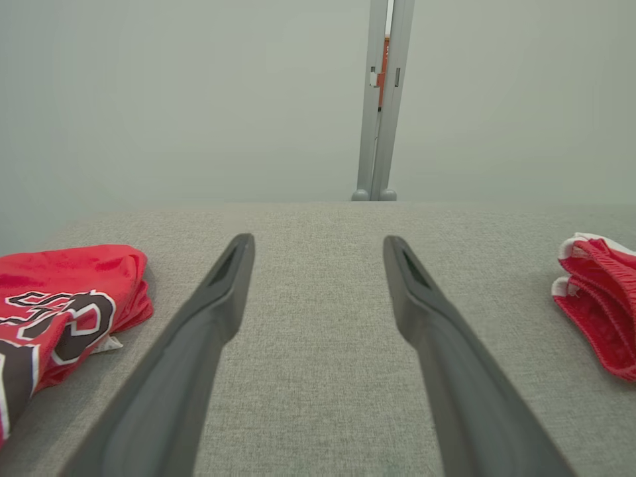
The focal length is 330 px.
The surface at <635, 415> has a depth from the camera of 19 cm.
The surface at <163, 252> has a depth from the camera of 32 cm.
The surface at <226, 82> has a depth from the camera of 62 cm.
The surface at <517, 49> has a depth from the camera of 62 cm.
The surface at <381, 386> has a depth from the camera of 20 cm.
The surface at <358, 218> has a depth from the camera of 38 cm.
